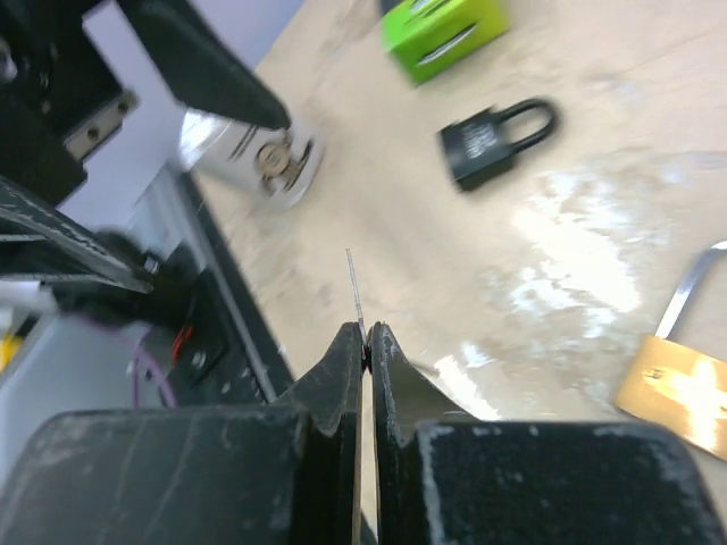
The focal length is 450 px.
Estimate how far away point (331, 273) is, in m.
0.423
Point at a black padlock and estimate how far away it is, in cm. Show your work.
Location: (481, 153)
Edges: (448, 163), (558, 116)
Apparent span = √((558 − 448)² + (163 − 116)²) = 120 px
Actual span ≈ 8.5 cm
Distance = focal length × actual span ÷ apparent span = 450 × 8.5 ÷ 120 = 31.9 cm
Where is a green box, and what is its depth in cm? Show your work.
Location: (429, 34)
Edges: (384, 41), (489, 41)
Apparent span = 489 − 384 = 105 px
Actual span ≈ 9.3 cm
Distance = focal length × actual span ÷ apparent span = 450 × 9.3 ÷ 105 = 39.9 cm
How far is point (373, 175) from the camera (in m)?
0.432
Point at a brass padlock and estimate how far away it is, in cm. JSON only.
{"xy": [675, 385], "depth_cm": 23.1}
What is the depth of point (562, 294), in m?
0.293
